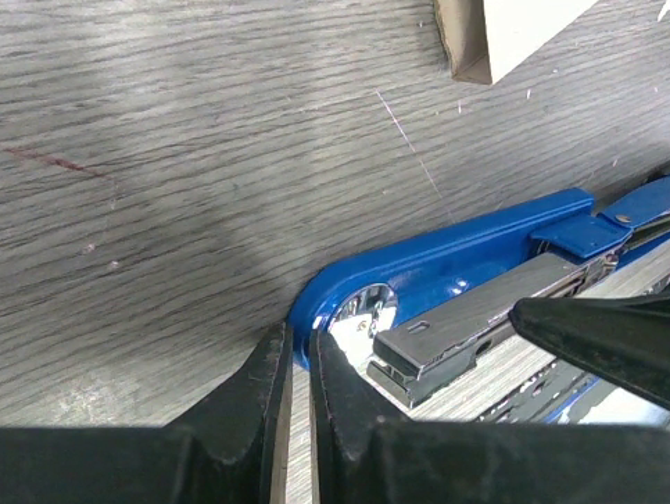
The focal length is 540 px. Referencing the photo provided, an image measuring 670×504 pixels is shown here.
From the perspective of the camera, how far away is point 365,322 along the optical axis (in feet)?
0.513

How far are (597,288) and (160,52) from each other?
11.33 inches

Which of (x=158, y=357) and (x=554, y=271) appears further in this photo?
(x=554, y=271)

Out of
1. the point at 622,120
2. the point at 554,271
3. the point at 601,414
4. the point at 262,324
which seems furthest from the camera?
the point at 601,414

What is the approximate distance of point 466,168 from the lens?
17.5cm

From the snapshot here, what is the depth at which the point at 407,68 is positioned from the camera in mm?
138

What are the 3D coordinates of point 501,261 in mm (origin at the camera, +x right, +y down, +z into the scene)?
(60, 4, 200)

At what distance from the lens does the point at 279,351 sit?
12.0 centimetres

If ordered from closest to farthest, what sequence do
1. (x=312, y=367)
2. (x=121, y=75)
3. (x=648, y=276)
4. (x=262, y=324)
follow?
(x=121, y=75), (x=312, y=367), (x=262, y=324), (x=648, y=276)

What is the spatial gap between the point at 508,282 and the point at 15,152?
144mm

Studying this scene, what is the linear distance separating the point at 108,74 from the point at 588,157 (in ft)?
0.650

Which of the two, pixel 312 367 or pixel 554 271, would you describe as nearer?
pixel 312 367

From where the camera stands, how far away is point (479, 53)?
132 millimetres

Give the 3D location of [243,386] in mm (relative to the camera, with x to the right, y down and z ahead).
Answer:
(-17, 24, 97)

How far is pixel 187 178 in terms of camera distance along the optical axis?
4.35 inches

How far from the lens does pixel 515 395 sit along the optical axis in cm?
31.0

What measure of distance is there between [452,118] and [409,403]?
0.264ft

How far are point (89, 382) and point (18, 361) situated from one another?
0.057ft

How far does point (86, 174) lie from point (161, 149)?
0.59 inches

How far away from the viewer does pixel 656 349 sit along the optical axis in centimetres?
12.3

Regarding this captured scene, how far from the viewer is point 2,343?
9.9cm

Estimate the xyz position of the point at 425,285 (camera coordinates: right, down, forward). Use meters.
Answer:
(0.028, 0.011, 0.173)

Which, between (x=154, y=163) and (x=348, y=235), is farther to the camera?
(x=348, y=235)
